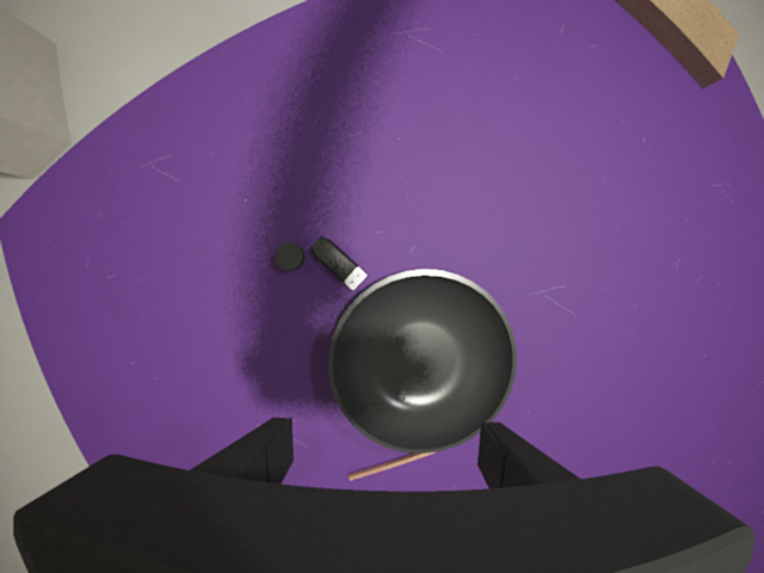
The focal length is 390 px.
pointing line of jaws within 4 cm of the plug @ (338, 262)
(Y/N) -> N
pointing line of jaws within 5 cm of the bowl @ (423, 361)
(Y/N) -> Y
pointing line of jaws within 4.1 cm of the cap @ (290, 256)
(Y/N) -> N
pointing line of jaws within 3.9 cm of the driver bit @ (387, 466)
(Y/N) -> N
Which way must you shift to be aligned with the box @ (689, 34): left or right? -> right
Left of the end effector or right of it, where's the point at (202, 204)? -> left
